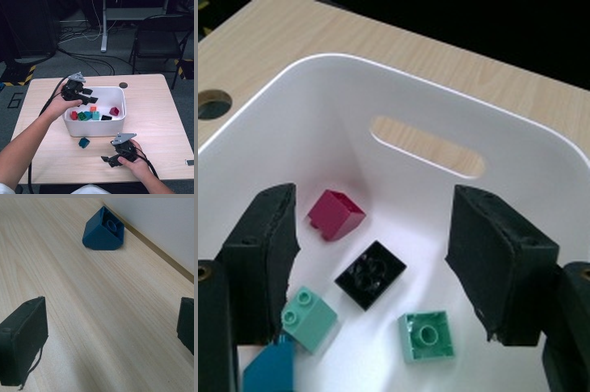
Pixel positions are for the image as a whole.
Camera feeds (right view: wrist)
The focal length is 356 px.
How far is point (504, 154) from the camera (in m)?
0.22
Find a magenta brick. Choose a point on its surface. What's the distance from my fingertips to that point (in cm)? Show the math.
Where the fingertips would meet: at (375, 219), depth: about 11.4 cm
Magenta brick: at (337, 214), depth: about 29.1 cm
Ahead = object depth - fingertip depth = 29.1 - 11.4 = 17.7 cm
Right of the fingertips: about -1.6 cm
Down from the fingertips: about 0.8 cm
Total distance = sqrt(ahead^2 + right^2 + down^2) = sqrt(17.7^2 + (-1.6)^2 + 0.8^2) = 17.8 cm
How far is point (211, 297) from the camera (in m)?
0.06
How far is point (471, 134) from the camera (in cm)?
21.7
